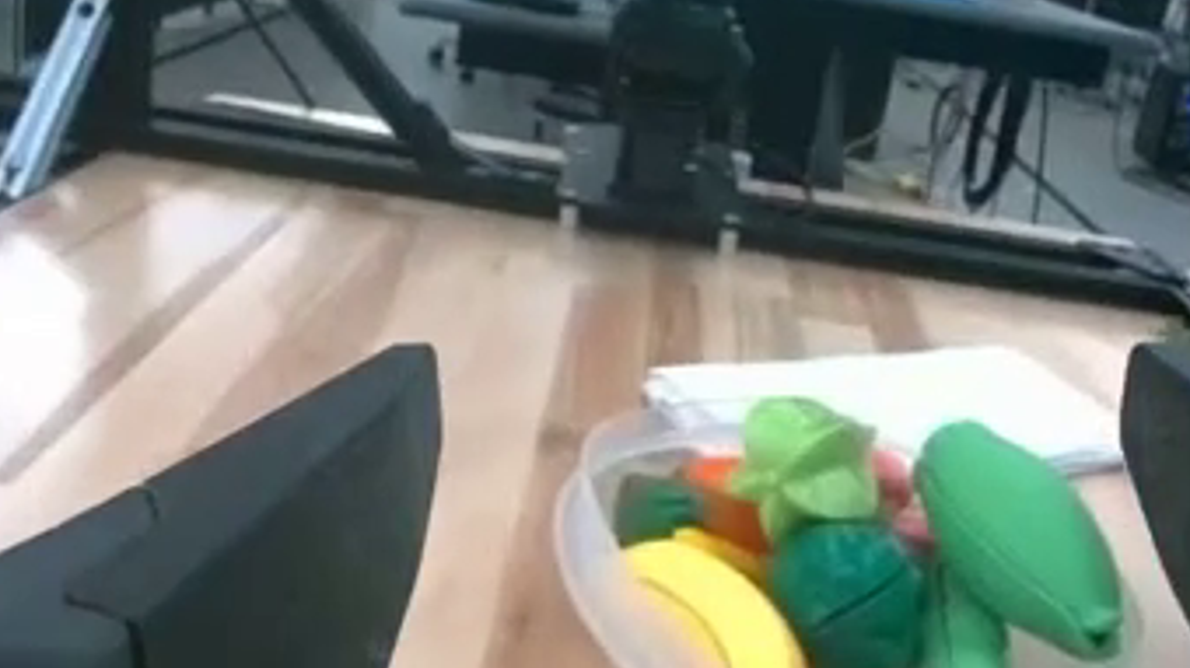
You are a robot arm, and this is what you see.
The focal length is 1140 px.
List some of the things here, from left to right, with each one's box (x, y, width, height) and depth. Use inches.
- dark green toy vegetable: [612, 476, 92, 73], 15.2 in
- white folded cloth: [644, 346, 480, 126], 22.4 in
- orange toy vegetable: [682, 455, 88, 101], 15.4 in
- light green toy vegetable: [728, 399, 150, 143], 14.3 in
- green toy cucumber: [917, 423, 207, 238], 14.2 in

